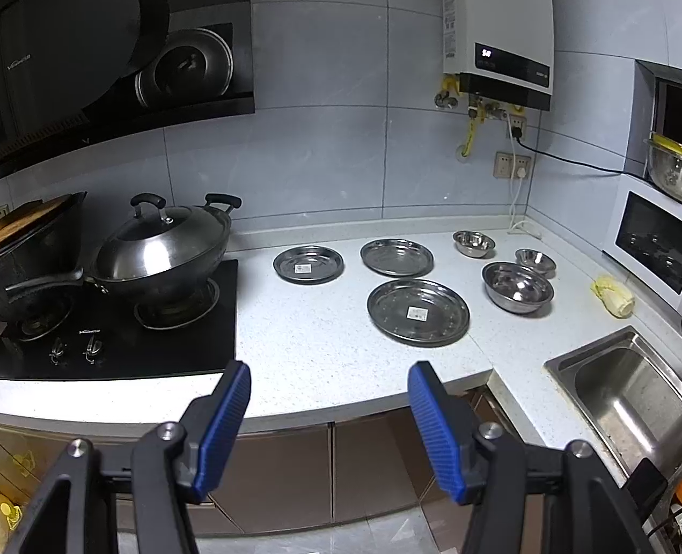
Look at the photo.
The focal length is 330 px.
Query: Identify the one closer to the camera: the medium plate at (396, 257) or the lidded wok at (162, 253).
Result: the lidded wok
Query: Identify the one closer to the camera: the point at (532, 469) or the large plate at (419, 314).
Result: the point at (532, 469)
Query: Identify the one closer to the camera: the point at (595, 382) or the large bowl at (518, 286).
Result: the point at (595, 382)
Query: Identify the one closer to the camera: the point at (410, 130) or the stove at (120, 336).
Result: the stove at (120, 336)
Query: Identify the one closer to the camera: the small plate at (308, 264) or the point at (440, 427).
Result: the point at (440, 427)
